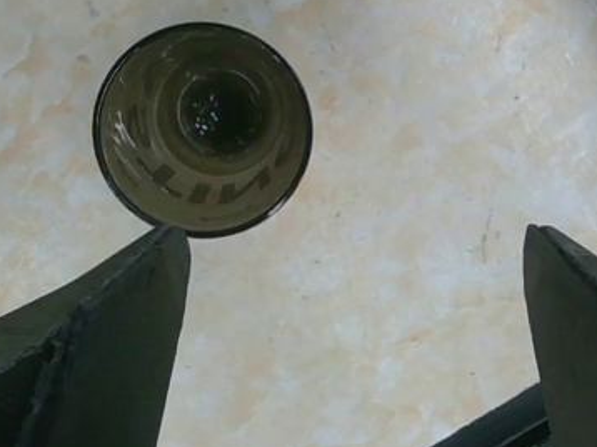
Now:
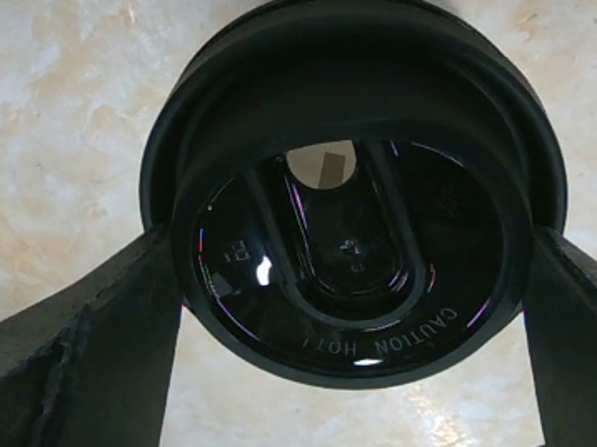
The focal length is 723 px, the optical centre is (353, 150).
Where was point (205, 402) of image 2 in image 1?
out of view
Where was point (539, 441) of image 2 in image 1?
out of view
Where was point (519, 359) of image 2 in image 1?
[357, 379]
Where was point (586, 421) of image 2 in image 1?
on the gripper
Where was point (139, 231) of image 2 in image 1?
[58, 275]
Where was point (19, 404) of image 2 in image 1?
on the gripper
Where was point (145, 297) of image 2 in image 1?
on the gripper
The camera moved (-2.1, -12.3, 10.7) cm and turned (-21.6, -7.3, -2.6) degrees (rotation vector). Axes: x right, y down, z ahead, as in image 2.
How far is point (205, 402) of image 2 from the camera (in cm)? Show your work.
In image 1: out of view, so can't triangulate
Estimated depth ≈ 34.8 cm
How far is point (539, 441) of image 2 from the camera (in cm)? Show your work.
In image 1: out of view, so can't triangulate
Estimated depth ≈ 35.5 cm
